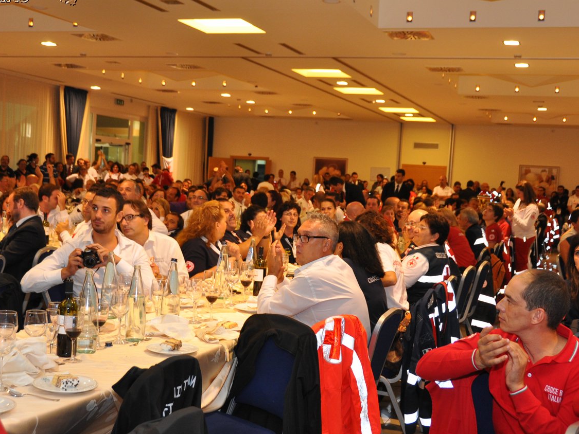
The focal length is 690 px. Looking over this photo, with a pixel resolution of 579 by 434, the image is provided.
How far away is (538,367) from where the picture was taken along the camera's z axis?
2.51 metres

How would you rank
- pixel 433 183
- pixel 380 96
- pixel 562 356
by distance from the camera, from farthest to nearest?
1. pixel 433 183
2. pixel 380 96
3. pixel 562 356

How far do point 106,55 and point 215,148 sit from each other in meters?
13.8

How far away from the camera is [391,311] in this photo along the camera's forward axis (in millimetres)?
3813

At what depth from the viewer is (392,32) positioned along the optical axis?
28.7ft

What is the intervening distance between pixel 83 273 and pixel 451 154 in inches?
804

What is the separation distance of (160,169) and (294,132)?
676 cm

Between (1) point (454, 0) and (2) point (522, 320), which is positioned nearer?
(2) point (522, 320)

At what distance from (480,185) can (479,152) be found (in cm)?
128

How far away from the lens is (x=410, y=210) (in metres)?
11.5

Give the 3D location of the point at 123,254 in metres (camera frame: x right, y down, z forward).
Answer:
(-1.10, 0.25, 4.54)

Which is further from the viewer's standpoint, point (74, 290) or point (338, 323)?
point (74, 290)

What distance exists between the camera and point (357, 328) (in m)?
3.24

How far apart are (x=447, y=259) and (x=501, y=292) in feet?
5.52

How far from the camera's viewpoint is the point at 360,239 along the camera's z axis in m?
4.44

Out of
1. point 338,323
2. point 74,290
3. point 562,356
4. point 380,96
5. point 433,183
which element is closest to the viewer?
point 562,356

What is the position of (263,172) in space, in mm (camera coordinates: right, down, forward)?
(-966, -1634, 25331)

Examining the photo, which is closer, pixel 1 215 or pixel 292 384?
pixel 292 384

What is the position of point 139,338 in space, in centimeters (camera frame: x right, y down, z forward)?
(-71, 57, 322)

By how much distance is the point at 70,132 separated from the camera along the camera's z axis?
1816 cm

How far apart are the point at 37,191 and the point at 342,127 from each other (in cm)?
1649

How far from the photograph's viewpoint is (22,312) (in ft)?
14.7

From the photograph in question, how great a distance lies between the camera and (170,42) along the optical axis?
10.5 meters
